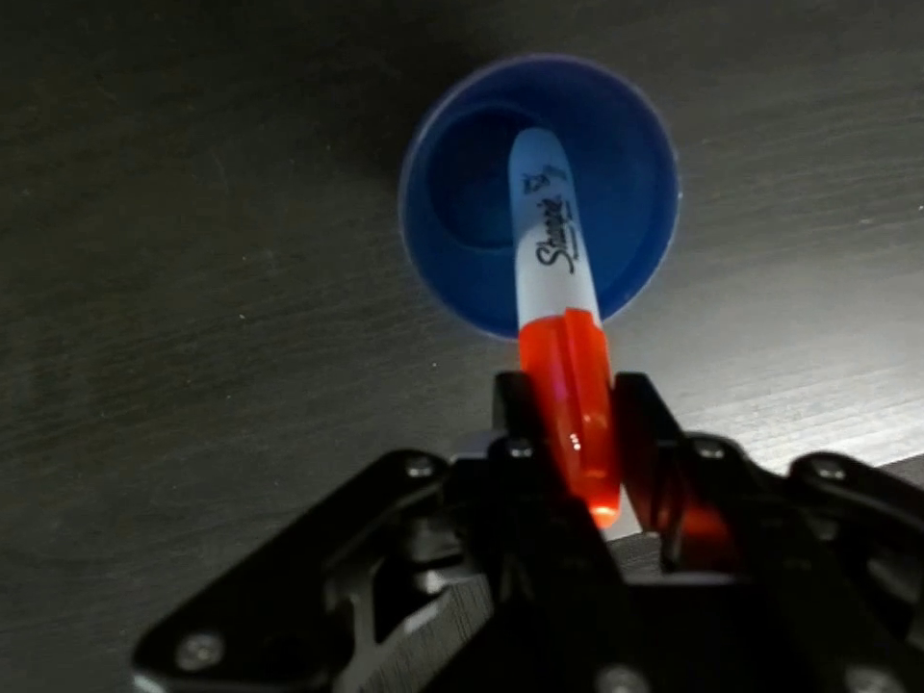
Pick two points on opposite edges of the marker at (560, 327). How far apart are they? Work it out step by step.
Real size ≈ 2.0 cm
Edge pixels: (519, 332), (599, 324)
Size in the image = √((599 − 519)² + (332 − 324)²) = 80 px
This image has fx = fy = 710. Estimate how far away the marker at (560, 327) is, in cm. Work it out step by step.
Depth = focal length × real size / size in the image = 710 × 2.0 / 80 = 17.8 cm
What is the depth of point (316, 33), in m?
0.241
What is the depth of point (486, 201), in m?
0.264
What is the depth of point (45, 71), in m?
0.237
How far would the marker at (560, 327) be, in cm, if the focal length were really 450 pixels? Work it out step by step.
Depth = focal length × real size / size in the image = 450 × 2.0 / 80 = 11.2 cm
